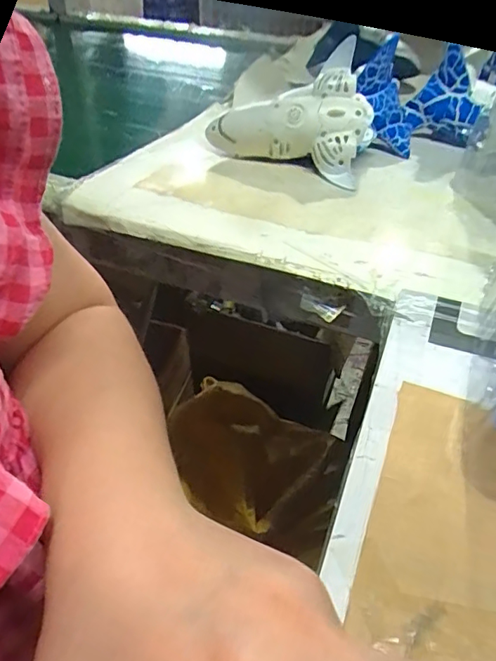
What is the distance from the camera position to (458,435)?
0.879 feet

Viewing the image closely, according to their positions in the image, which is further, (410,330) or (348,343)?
(348,343)

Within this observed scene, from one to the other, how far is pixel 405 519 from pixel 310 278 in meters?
0.180

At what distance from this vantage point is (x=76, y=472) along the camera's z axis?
0.177 metres

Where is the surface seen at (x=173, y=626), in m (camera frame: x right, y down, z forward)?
(-0.018, 0.072, 0.125)

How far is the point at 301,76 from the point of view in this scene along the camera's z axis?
76.2 cm

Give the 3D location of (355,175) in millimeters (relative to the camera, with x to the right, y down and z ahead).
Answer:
(102, -148, 490)

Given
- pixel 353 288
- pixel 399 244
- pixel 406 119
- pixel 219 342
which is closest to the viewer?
pixel 353 288

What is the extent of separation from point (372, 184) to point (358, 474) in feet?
1.037

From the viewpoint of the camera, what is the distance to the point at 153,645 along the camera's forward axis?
12.3 centimetres

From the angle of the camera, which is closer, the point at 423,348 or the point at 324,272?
the point at 423,348

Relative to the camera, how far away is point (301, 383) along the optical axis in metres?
1.250

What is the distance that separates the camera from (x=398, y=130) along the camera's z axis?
0.532 m

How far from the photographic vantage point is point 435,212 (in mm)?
432

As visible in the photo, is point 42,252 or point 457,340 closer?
point 42,252

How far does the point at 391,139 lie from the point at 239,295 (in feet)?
0.875

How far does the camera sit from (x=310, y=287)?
1.202 feet

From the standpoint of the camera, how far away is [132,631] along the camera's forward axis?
4.96 inches

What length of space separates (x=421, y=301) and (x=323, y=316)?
0.068m

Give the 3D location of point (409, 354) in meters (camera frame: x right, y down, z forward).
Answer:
(0.098, 0.014, 0.313)

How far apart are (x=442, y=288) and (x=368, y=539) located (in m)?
0.192

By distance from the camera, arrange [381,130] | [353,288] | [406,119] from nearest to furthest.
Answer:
[353,288]
[406,119]
[381,130]

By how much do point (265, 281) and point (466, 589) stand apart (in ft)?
0.773
